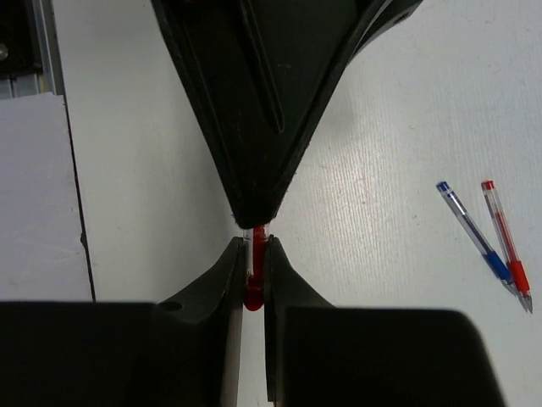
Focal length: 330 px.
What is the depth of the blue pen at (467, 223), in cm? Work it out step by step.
Real size ≈ 13.4 cm
Edges: (439, 183), (516, 293)
Size in pixels = √((516 - 439)² + (293 - 183)²) = 134 px
Distance = focal length × real size / size in pixels = 330 × 13.4 / 134 = 33.0 cm
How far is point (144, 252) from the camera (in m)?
0.347
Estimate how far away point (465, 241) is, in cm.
33.1
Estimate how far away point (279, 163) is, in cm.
10.6
